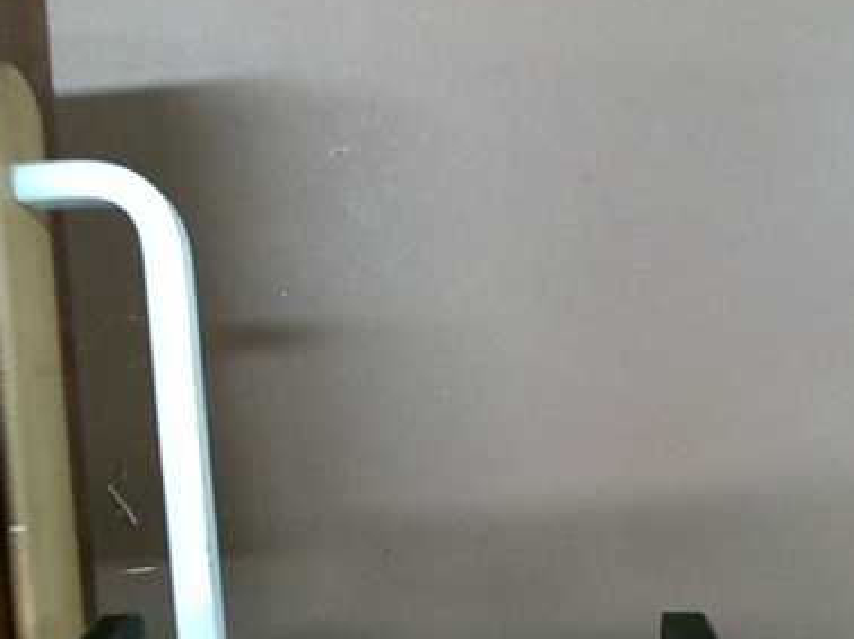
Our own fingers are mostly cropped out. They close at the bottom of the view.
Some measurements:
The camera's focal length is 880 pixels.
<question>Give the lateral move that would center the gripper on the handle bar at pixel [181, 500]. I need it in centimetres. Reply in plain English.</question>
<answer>Measured left/right from the fingertips, the handle bar at pixel [181, 500] sits 3.7 centimetres left.</answer>
